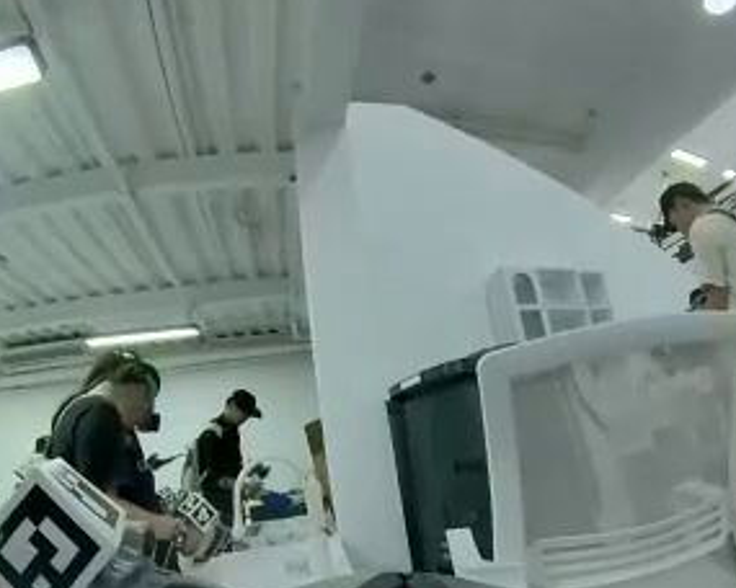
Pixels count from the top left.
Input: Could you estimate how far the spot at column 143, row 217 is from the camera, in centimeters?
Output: Approx. 278.3cm
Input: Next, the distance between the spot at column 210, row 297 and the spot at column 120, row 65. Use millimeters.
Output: Approx. 2424mm
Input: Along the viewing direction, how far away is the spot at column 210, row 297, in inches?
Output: Approx. 149.7in
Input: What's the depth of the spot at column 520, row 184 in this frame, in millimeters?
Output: Approx. 3326mm
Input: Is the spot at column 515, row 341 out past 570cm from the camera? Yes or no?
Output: No
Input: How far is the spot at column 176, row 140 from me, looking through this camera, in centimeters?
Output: Approx. 222.9cm
